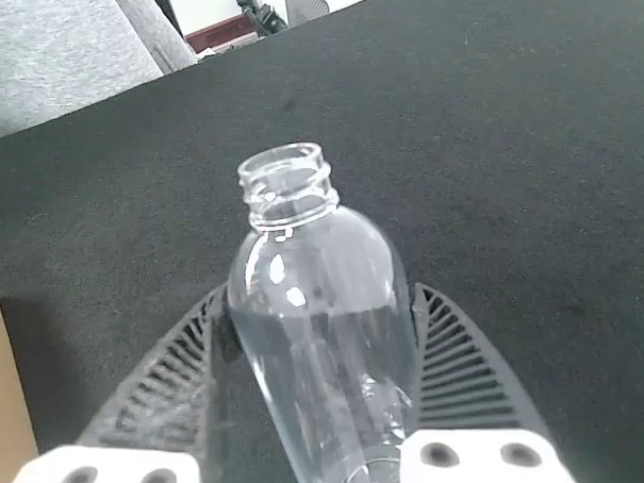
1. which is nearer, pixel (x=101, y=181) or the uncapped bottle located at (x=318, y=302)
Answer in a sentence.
Comparing how far pixel (x=101, y=181) and the uncapped bottle located at (x=318, y=302) are from the camera, the nearer is the uncapped bottle located at (x=318, y=302).
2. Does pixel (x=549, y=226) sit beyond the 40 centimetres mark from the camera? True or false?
false
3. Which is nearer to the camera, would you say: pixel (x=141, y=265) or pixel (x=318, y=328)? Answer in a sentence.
Of pixel (x=141, y=265) and pixel (x=318, y=328), the camera is closer to pixel (x=318, y=328).
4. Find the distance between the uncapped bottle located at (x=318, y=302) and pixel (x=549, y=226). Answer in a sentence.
The uncapped bottle located at (x=318, y=302) and pixel (x=549, y=226) are 20.9 centimetres apart.
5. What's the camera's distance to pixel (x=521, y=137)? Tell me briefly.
The camera is separated from pixel (x=521, y=137) by 31.3 centimetres.
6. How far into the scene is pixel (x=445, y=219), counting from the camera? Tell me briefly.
The camera's distance to pixel (x=445, y=219) comes out to 28.6 centimetres.
